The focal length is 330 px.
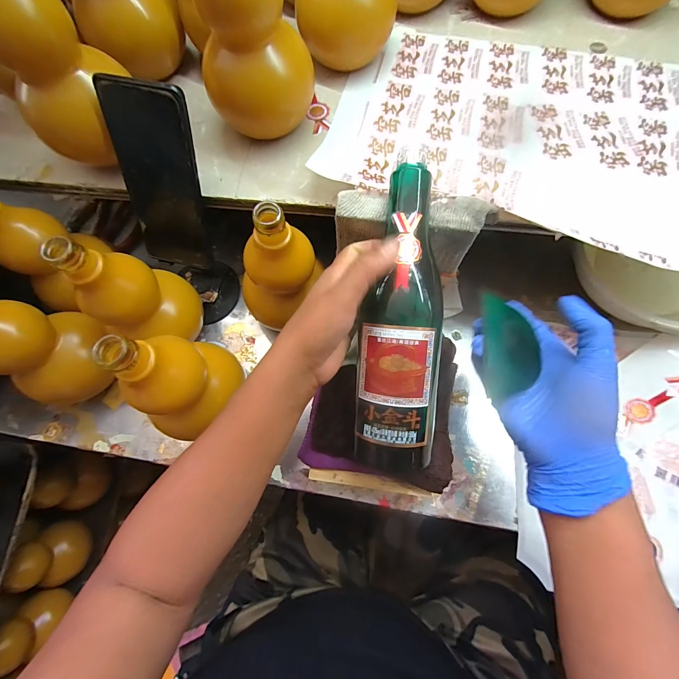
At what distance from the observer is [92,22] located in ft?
1.05

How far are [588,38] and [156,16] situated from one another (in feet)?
1.55

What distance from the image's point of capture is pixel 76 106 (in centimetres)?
29.2

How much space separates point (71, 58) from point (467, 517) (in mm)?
558

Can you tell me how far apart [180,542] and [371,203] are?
0.31 meters

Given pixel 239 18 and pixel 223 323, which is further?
pixel 223 323

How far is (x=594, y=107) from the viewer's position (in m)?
0.34

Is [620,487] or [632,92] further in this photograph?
[632,92]

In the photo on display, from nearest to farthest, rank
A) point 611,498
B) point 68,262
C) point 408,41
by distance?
point 611,498
point 68,262
point 408,41

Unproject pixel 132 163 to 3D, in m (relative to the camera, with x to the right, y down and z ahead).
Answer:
(-0.189, -0.161, 0.297)

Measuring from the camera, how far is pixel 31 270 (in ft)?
1.17

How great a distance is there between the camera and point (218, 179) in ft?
1.09

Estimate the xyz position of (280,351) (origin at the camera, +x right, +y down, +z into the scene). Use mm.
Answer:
(-44, 9, 242)

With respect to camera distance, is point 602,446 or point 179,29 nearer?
point 602,446

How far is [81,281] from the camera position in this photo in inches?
10.50

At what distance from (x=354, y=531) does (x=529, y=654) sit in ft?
0.75

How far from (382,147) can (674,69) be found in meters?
0.33

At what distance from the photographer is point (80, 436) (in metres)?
0.38

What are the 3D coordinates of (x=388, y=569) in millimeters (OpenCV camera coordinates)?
(126, 588, 831)

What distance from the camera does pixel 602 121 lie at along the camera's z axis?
12.98 inches

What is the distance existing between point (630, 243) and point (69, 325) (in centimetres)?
57.9

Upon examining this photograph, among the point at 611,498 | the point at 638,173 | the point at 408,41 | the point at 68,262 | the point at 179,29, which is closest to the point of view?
the point at 611,498

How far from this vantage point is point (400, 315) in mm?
267
